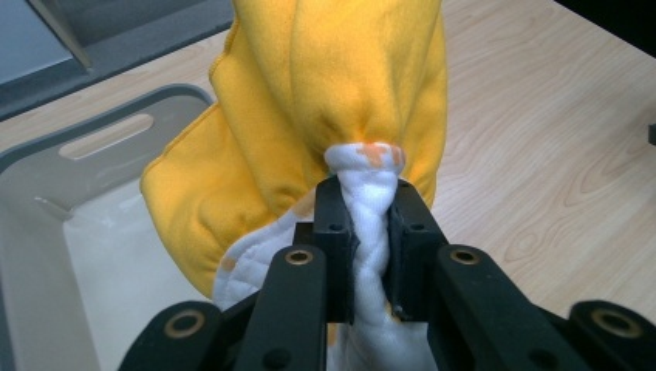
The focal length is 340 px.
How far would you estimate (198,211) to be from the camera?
150 millimetres

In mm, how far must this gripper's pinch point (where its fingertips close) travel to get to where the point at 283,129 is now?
37

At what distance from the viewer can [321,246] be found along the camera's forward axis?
7.8cm

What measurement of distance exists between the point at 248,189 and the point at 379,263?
0.251 feet

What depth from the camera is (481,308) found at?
0.057 metres

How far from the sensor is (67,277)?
30.0cm

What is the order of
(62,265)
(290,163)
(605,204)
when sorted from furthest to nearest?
(605,204), (62,265), (290,163)

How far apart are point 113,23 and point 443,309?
5.977 ft

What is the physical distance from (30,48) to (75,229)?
121.9 cm

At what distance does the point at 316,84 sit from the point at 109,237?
33.3cm

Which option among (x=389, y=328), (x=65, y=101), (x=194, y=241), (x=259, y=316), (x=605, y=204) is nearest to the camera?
(x=259, y=316)

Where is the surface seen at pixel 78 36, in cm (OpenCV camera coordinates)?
(-104.3, -62.4, 138.8)

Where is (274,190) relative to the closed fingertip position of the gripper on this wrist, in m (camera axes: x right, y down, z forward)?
(-0.029, -0.006, 0.010)

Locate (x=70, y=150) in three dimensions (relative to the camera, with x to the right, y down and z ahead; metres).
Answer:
(-0.255, -0.035, 0.329)

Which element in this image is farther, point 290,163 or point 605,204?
point 605,204

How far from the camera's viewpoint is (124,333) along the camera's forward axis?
0.288m

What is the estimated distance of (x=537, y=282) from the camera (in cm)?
31.1

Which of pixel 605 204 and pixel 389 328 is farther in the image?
pixel 605 204

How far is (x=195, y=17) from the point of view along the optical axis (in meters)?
1.662

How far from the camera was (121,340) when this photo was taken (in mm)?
285

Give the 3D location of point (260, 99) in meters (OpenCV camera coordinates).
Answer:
(-0.025, -0.032, 0.123)

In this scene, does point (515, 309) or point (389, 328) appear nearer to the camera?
point (515, 309)

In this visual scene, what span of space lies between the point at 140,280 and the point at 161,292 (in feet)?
0.084

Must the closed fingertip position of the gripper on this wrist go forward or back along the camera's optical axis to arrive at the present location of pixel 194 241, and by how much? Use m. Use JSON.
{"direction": "forward", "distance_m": 0.031}

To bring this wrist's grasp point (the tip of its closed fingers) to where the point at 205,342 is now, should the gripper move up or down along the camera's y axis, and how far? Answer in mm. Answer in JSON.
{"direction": "down", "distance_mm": 18}

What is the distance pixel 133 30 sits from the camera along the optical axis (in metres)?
1.548
